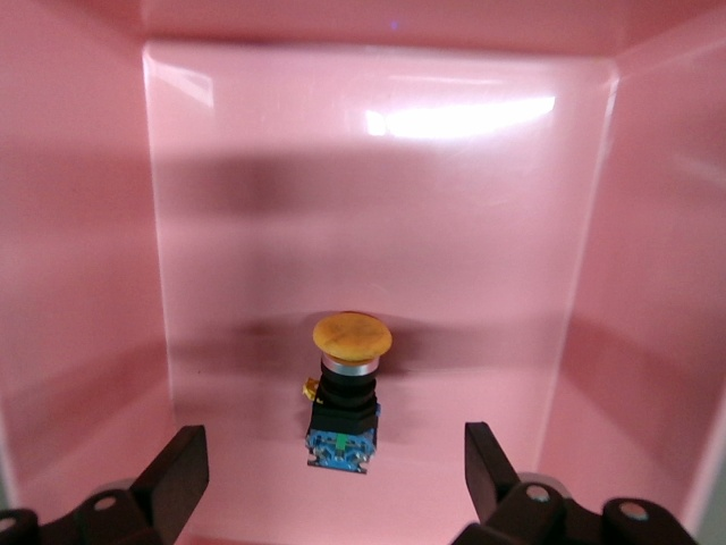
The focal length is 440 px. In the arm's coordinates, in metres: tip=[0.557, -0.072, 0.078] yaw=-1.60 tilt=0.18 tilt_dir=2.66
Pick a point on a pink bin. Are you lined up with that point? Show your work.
Pink bin: at (488, 175)
Where the gripper would land: (350, 369)
Error right in the picture ≈ 0.065 m
Error up in the picture ≈ 0.090 m
Picture right, in the arm's axes = (cos(yaw), sin(yaw)) = (cos(-1.60), sin(-1.60)) = (-0.029, -1.000)
Picture up, in the arm's axes = (-sin(yaw), cos(yaw)) = (1.000, -0.029)
Move = error right × picture right + error up × picture up = 0.065 × (-0.029, -1.000) + 0.090 × (1.000, -0.029) = (0.088, -0.068) m
Target = tip + move = (0.557, -0.072) + (0.088, -0.068) = (0.645, -0.140) m
Length of the move = √(0.088² + (-0.068)²) = 0.111 m
Lined up (within 0.02 m)? 0.111 ≥ 0.02, so no
